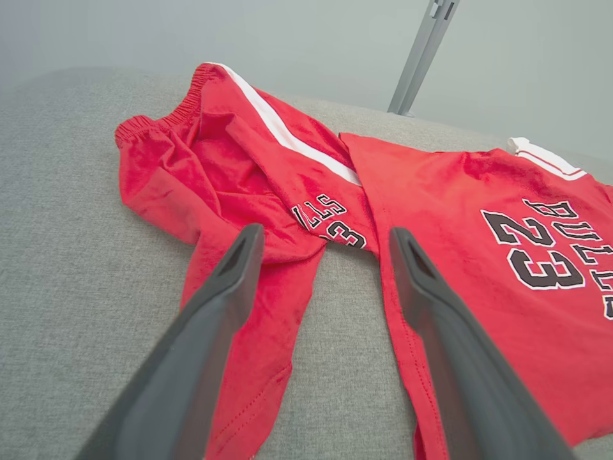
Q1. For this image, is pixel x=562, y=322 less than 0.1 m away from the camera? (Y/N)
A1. N.

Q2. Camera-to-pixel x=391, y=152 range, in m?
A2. ~0.341 m.

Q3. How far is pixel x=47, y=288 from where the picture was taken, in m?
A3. ~0.192 m.

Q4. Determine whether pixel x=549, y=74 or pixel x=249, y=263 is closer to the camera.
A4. Pixel x=249, y=263.

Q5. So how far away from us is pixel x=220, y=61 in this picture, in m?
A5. ~0.678 m.

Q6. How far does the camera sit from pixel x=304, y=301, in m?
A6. ~0.200 m.

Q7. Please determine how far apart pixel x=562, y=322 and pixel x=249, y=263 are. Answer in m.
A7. ~0.287 m.

